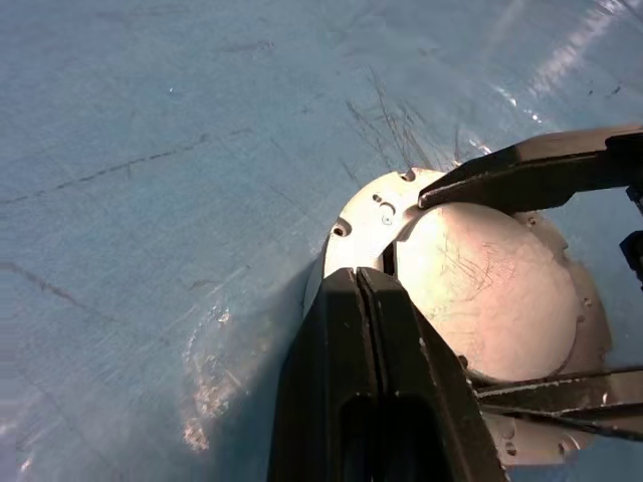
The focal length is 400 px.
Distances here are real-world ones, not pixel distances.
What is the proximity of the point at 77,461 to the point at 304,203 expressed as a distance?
4.58 inches

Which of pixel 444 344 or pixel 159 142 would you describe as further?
pixel 159 142

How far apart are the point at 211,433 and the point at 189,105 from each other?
0.139 metres

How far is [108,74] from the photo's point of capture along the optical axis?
0.577 ft

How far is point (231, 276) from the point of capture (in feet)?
0.468

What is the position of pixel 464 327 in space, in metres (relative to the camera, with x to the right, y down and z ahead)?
(0.037, 0.022, 0.104)

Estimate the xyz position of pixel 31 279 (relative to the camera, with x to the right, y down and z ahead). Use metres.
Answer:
(-0.091, 0.010, 0.122)

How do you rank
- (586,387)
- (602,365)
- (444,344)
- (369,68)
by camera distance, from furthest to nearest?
(369,68) → (602,365) → (586,387) → (444,344)

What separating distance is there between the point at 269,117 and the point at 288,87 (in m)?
0.028

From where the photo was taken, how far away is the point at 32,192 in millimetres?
137

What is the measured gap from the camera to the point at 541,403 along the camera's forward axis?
93 mm

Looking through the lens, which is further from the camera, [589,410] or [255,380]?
[255,380]

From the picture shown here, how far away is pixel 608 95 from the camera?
1.043ft

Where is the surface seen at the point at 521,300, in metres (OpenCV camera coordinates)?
(0.058, 0.016, 0.115)

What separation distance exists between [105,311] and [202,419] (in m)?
0.045

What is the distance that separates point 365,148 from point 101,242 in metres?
0.129

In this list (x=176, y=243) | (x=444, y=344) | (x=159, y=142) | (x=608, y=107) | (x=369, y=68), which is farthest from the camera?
(x=608, y=107)

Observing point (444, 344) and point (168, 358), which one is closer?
point (444, 344)

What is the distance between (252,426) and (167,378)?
0.030 meters

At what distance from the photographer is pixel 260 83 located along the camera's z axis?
0.203 m

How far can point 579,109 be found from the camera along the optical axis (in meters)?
0.290

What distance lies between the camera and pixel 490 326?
10.6 cm

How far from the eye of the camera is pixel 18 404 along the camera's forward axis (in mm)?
105
